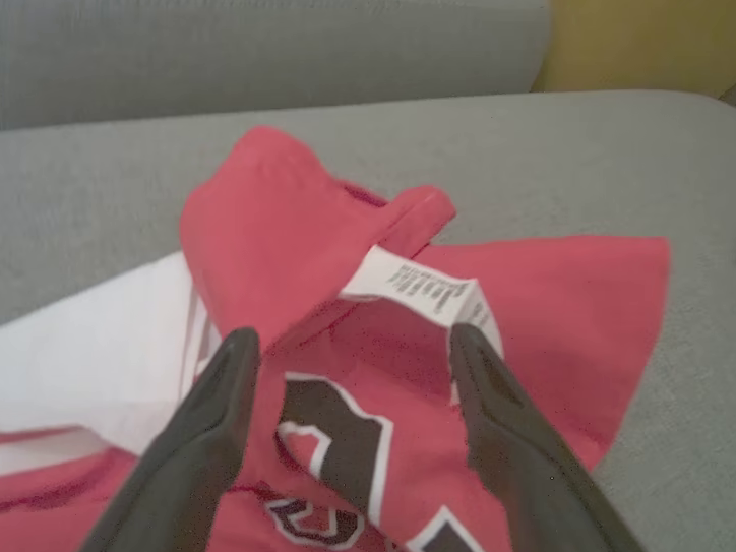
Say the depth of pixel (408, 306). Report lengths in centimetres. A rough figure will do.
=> 13
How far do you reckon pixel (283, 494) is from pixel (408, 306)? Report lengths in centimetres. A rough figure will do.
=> 7
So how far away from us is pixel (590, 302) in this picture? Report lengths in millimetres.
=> 148
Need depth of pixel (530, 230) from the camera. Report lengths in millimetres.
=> 271
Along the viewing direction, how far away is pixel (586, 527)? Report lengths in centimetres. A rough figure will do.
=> 6
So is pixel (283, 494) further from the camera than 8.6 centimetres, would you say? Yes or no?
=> yes
